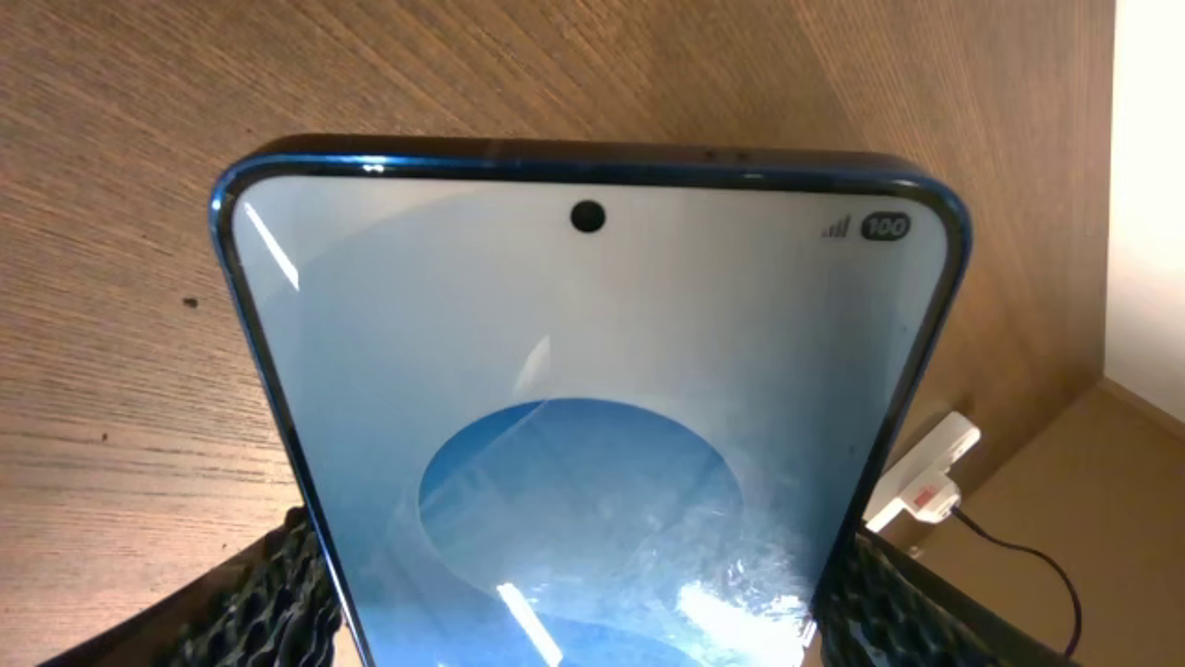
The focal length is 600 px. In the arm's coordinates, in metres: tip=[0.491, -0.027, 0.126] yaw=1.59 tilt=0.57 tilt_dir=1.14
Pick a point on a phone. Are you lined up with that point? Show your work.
Phone: pixel (589, 336)
Going straight down, the gripper lands at: (588, 547)
Gap right in the picture: about 0.001 m
Gap up in the picture: about 0.044 m
Picture right, in the arm's axes = (cos(yaw), sin(yaw)) = (cos(1.59), sin(1.59)) = (-0.019, 1.000)
Picture up, in the arm's axes = (-sin(yaw), cos(yaw)) = (-1.000, -0.019)
Move = gap right * picture right + gap up * picture up = 0.001 * (-0.019, 1.000) + 0.044 * (-1.000, -0.019) = (-0.044, 0.000) m
New position = tip + move = (0.491, -0.027) + (-0.044, 0.000) = (0.447, -0.027) m
Length of the move = sqrt((-0.044)^2 + 0.000^2) = 0.044 m
Lined up (within 0.02 m)? 0.044 >= 0.02, so no
